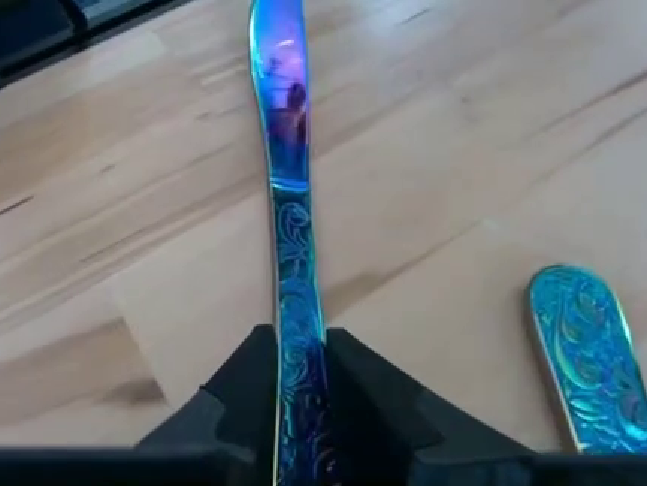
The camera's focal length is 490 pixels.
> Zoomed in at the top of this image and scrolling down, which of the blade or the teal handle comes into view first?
The blade.
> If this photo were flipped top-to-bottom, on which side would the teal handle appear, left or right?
Right.
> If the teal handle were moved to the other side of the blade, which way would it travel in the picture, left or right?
Left.
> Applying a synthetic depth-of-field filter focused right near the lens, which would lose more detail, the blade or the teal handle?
The blade.
